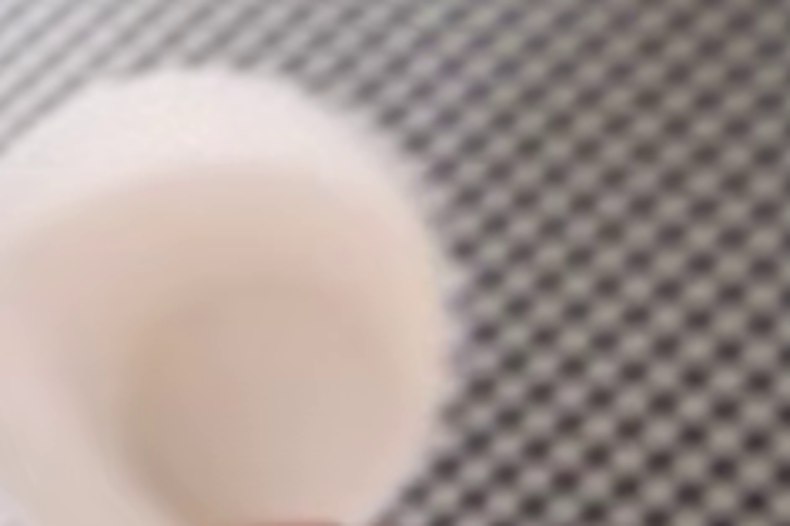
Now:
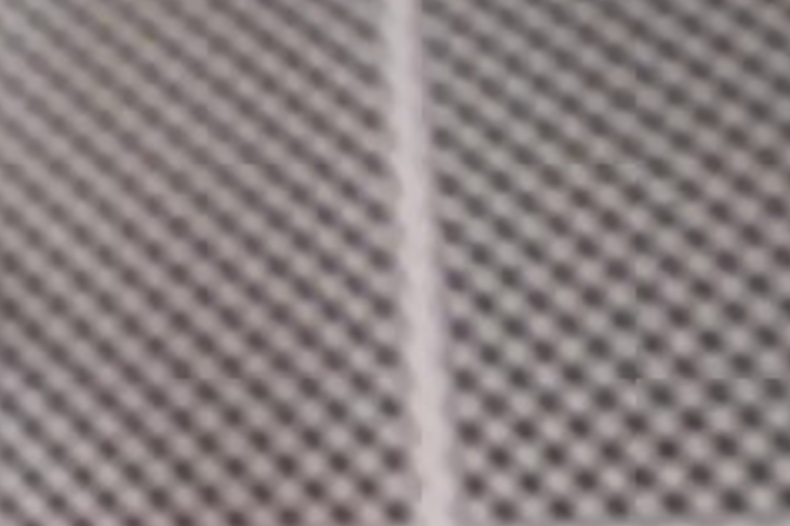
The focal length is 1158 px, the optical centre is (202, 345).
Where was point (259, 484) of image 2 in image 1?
out of view
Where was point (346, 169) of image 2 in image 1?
out of view
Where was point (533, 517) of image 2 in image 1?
out of view
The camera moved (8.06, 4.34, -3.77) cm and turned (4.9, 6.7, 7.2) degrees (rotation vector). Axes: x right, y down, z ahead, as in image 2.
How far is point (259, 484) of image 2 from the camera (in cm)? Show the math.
Same point in image 1: out of view, so can't triangulate
Depth ≈ 29.2 cm
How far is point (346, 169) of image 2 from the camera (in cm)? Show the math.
Same point in image 1: out of view, so can't triangulate
Depth ≈ 30.9 cm
